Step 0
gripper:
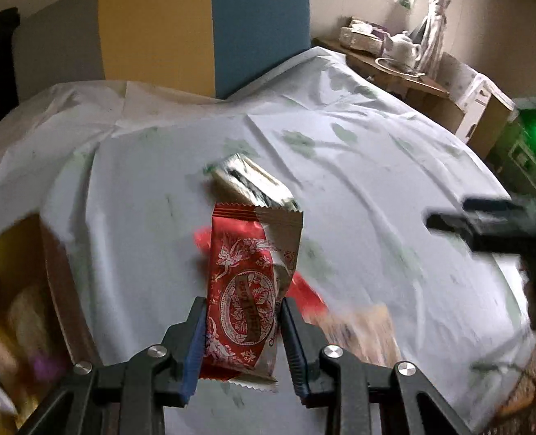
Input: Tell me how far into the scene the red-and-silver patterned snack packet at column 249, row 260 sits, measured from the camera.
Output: Its depth is about 10.9 centimeters.
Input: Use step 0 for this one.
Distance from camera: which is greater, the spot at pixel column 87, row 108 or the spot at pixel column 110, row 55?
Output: That would be the spot at pixel column 110, row 55.
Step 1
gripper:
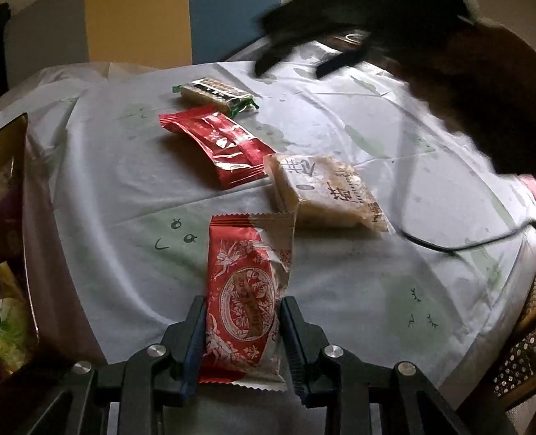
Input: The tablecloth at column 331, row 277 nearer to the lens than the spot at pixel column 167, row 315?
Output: No.
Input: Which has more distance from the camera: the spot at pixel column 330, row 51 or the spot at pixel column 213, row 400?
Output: Probably the spot at pixel column 330, row 51.
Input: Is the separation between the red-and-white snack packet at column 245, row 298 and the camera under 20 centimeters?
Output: Yes.
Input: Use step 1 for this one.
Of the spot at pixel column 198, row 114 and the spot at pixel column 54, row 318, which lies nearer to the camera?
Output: The nearer one is the spot at pixel column 54, row 318.
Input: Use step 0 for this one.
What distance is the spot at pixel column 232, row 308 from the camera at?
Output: That's 10.0 centimeters.
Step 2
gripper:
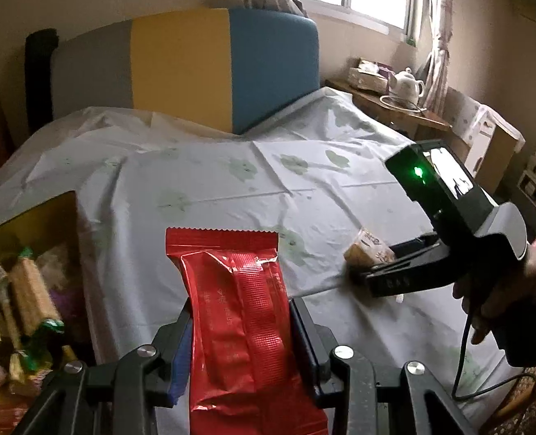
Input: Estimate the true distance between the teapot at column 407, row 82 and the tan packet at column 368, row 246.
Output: I'd say 108.1 centimeters.
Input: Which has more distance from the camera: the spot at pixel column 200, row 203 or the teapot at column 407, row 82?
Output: The teapot at column 407, row 82, I'd say.
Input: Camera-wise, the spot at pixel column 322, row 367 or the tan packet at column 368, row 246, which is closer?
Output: The spot at pixel column 322, row 367, it seems.
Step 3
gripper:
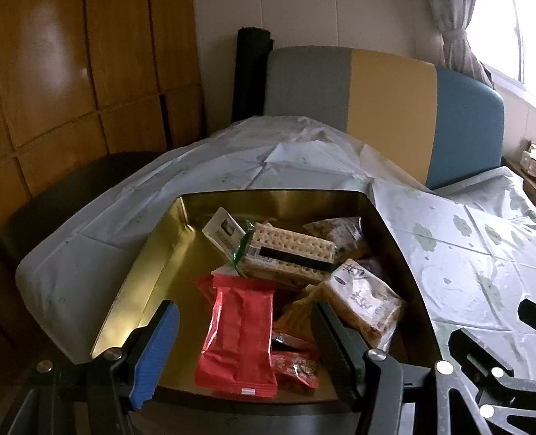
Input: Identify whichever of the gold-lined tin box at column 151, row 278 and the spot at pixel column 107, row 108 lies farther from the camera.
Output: The spot at pixel column 107, row 108 is further.
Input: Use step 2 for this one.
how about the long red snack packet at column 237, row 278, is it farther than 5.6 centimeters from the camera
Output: Yes.
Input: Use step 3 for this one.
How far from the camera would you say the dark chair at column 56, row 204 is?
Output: About 51.5 centimeters from the camera.
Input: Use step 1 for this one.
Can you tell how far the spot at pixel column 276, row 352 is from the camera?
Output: Estimated at 9.2 centimeters.
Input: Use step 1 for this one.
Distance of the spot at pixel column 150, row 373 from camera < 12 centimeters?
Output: Yes.
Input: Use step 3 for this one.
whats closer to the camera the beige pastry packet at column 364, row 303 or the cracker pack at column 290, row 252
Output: The beige pastry packet is the nearer one.
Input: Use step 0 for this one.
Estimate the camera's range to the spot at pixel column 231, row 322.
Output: Estimated at 9.8 centimeters.
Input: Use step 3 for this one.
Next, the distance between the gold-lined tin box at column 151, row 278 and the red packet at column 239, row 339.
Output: It's about 14.1 centimeters.
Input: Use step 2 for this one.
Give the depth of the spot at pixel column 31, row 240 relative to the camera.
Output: It's 21.6 centimeters away.
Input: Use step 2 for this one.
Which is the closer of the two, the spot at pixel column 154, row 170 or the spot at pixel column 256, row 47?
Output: It looks like the spot at pixel column 154, row 170 is nearer.
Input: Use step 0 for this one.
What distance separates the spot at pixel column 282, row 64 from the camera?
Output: Close to 79.0 centimeters.
